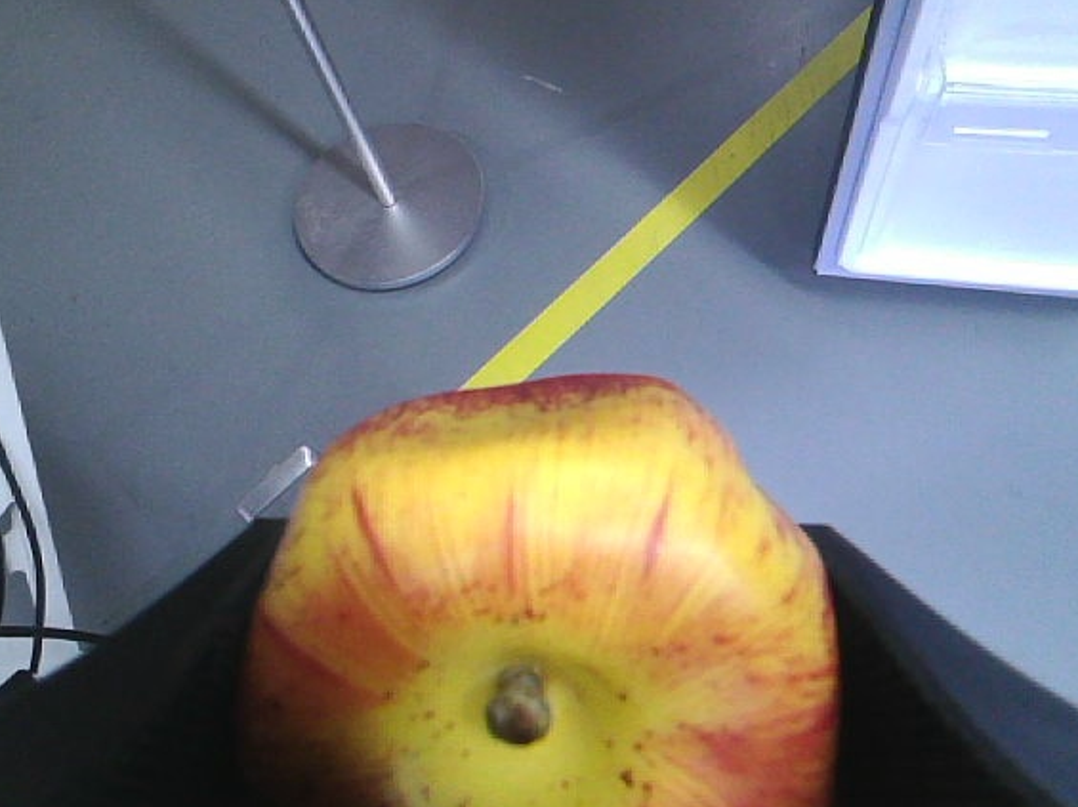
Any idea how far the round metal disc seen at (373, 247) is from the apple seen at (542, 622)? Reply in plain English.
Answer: 127.3 cm or so.
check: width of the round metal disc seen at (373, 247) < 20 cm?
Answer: no
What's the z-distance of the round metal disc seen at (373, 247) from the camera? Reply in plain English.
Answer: Approximately 132.5 cm.
